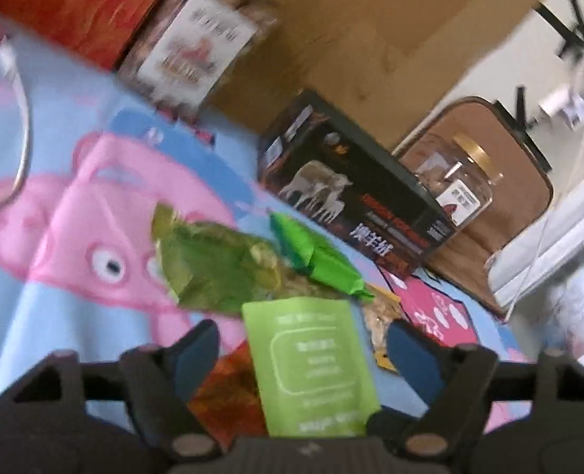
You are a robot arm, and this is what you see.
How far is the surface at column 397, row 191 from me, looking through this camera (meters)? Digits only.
0.358
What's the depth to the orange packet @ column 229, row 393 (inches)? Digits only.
6.5
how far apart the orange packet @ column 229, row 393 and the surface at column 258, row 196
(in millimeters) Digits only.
192
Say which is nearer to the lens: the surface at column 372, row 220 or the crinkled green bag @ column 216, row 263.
crinkled green bag @ column 216, row 263
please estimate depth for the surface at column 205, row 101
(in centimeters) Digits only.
32.9
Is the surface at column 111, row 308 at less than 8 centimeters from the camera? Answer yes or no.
no
